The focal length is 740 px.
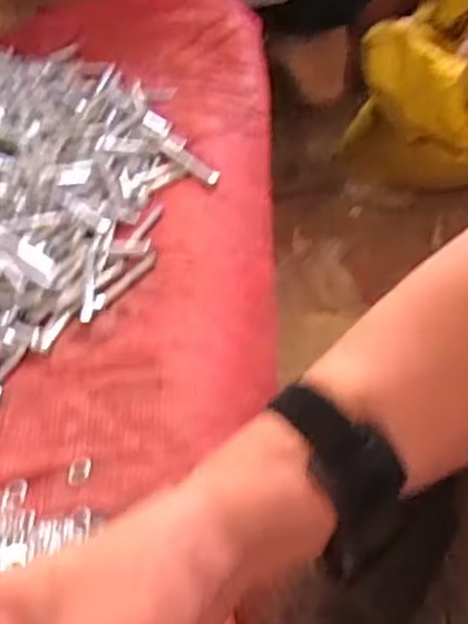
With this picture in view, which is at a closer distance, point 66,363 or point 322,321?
point 66,363

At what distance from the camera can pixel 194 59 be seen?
72.7 centimetres

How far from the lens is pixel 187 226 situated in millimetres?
571

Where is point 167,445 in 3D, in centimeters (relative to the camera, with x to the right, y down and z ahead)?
(-3.9, 8.0, 43.9)

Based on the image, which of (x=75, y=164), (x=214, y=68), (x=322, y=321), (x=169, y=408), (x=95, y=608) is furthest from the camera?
(x=322, y=321)

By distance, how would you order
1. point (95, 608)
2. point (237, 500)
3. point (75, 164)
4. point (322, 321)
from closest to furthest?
point (95, 608) → point (237, 500) → point (75, 164) → point (322, 321)

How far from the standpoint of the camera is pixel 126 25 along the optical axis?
2.473ft

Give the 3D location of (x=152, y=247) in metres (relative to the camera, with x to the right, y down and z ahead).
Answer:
(-0.058, -0.046, 0.550)

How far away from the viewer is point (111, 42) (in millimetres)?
769

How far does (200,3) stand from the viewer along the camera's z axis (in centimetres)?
74.4

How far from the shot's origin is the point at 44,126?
24.55 inches

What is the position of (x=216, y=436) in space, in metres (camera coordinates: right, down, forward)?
(-0.010, 0.076, 0.443)

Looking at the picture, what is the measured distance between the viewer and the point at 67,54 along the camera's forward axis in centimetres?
76.2

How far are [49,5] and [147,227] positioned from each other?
31.3cm

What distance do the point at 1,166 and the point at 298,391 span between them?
361mm

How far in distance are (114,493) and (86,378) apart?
9.1cm

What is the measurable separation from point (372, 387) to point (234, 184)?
36.3cm

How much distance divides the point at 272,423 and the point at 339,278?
81.1 centimetres

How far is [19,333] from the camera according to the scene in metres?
0.507

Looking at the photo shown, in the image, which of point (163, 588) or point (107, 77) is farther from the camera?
point (107, 77)

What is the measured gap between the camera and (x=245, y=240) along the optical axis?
1.954 ft

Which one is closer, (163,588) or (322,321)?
(163,588)

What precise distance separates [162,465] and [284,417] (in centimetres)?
15.5
